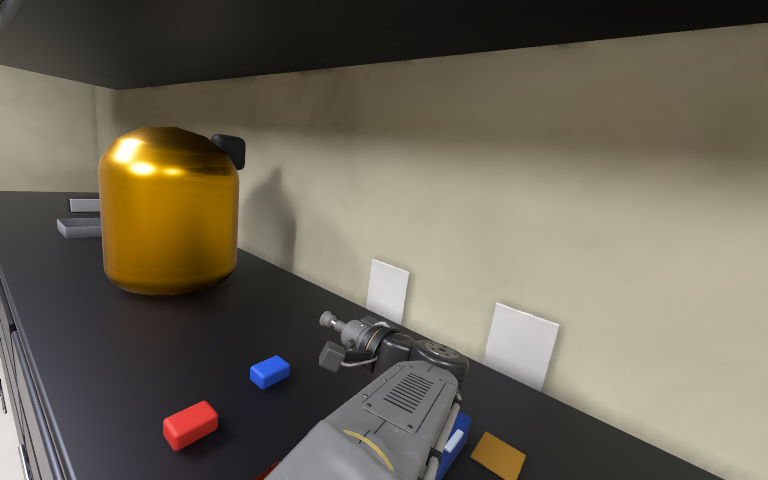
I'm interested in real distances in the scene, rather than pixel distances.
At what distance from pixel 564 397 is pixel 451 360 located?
753 mm

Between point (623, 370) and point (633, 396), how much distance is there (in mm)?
66

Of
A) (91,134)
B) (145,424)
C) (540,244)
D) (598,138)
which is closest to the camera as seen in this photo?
(145,424)

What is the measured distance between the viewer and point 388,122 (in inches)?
46.37

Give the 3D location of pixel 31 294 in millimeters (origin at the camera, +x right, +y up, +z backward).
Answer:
(-1157, -179, -1050)

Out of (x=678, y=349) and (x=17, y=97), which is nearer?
(x=678, y=349)

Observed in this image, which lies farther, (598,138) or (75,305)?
(75,305)

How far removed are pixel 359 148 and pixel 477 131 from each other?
48.3 cm

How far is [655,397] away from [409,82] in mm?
1142

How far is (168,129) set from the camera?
1.104 meters

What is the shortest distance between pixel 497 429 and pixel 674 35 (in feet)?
3.167

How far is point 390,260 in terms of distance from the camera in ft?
4.045

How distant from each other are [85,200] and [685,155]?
3004mm

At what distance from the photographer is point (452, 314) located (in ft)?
3.588

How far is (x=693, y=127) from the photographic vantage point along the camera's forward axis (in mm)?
697

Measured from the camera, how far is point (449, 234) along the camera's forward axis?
1.072 meters

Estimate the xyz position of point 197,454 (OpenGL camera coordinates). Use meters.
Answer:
(-0.343, -0.394, -0.588)

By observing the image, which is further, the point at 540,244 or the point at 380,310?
the point at 380,310

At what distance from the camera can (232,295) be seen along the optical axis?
1.237 meters

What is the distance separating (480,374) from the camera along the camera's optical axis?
0.949 m

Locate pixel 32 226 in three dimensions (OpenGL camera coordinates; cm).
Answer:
(-189.2, 7.3, -172.2)

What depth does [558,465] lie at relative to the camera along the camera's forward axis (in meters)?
0.670

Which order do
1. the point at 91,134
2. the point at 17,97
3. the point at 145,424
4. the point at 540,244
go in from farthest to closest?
the point at 91,134 → the point at 17,97 → the point at 540,244 → the point at 145,424
